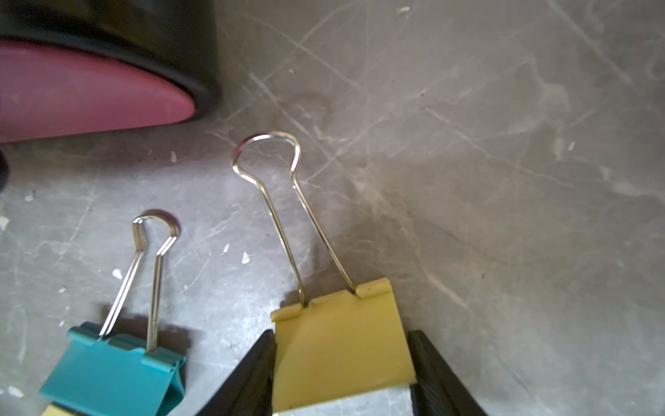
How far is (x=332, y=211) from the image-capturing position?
0.324ft

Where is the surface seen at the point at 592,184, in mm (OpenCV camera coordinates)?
(96, -9, 88)

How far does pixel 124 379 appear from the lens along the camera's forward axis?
0.330 ft

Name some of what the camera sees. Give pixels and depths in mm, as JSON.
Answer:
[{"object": "teal clip", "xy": [111, 370], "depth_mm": 101}, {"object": "gold clip", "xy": [338, 363], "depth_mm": 80}]

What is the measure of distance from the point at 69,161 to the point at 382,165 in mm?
145

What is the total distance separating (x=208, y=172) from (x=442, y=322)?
117mm

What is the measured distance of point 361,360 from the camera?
0.080 m

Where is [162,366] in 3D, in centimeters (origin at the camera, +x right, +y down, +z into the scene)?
(-7.5, 6.3, 10.0)

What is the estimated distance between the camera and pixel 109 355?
102 millimetres

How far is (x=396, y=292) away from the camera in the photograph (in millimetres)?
99

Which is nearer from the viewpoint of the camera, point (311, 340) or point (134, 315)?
point (311, 340)

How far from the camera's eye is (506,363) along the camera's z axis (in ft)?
0.318

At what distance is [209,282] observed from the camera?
0.351 ft

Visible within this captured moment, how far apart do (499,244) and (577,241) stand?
0.028 meters

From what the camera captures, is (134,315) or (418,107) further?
(134,315)

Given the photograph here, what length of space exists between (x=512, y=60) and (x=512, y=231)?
0.061 metres

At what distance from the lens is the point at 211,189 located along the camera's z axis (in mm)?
103
